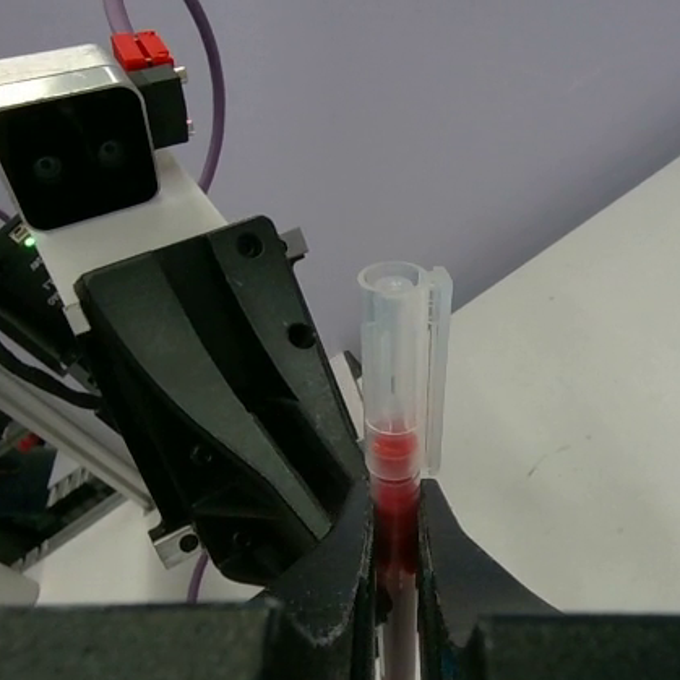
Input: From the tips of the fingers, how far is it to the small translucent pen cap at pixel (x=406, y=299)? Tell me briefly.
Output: Approximately 2.4 inches.
